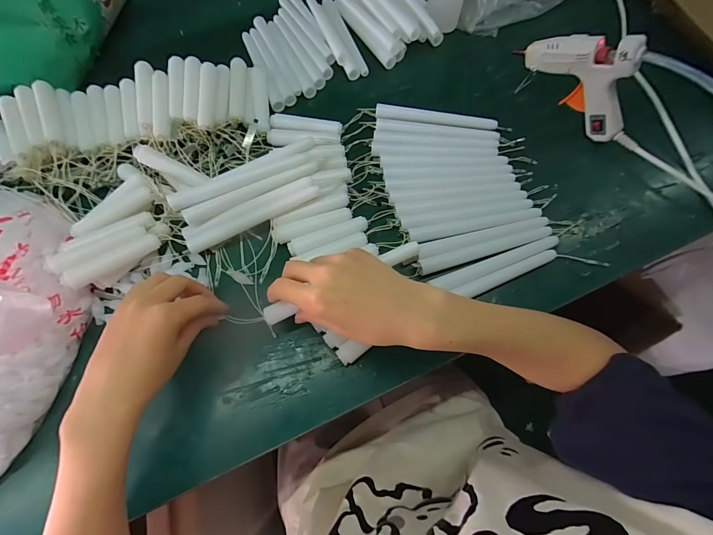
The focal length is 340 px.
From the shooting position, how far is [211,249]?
1.233 ft

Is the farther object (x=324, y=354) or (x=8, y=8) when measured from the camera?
(x=8, y=8)

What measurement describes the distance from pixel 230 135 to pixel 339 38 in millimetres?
206

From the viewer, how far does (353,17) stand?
475mm

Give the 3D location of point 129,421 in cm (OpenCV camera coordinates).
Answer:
(-17.2, 11.7, 25.9)

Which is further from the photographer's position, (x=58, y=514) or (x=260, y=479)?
(x=260, y=479)

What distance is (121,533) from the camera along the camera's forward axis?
26.4cm

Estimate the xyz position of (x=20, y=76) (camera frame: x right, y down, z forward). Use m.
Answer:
(-0.429, -0.243, 0.434)

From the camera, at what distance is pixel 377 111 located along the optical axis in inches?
16.57

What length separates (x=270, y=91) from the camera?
43.2 centimetres

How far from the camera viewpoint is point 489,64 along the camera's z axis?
1.519ft

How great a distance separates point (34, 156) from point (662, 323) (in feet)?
3.886

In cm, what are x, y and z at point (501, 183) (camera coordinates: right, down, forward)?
(16.5, -9.5, 38.5)

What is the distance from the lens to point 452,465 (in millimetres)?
416

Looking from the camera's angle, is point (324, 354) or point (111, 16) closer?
point (324, 354)

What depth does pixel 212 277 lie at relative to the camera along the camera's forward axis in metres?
0.368

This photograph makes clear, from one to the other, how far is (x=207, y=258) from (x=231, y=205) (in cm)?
6.5

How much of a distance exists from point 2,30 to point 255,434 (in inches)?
20.96

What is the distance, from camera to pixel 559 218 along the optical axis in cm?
37.4

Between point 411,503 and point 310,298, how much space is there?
10.34 inches

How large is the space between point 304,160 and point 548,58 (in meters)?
0.296

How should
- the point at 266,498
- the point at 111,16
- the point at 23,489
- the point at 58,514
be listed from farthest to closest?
1. the point at 266,498
2. the point at 111,16
3. the point at 23,489
4. the point at 58,514

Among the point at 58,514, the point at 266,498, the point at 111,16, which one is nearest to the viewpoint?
the point at 58,514
